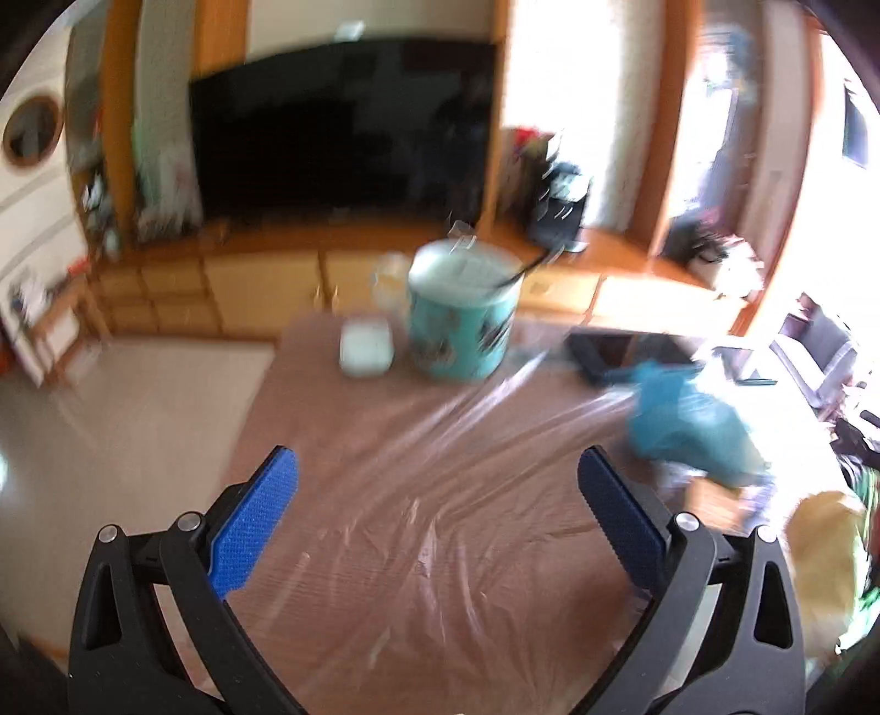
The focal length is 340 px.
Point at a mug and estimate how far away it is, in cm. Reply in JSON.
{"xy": [454, 306], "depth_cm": 22.4}
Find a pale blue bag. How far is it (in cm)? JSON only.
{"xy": [680, 423], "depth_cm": 17.4}
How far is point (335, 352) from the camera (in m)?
0.291
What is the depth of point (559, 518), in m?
0.186
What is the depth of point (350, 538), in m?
0.171
